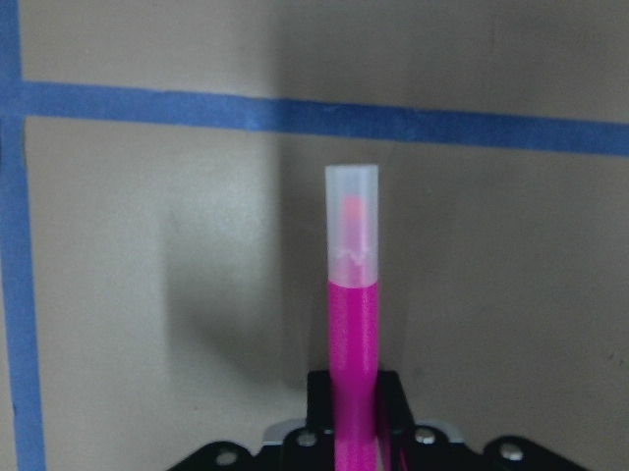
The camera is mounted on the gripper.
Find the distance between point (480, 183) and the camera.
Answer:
144 millimeters
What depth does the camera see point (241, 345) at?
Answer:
153 millimeters
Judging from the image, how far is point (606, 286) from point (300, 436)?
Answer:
114 millimeters
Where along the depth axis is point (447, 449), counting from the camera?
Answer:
108 millimeters
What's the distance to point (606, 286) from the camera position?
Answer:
153 millimeters
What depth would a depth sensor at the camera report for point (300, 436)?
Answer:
114 millimeters
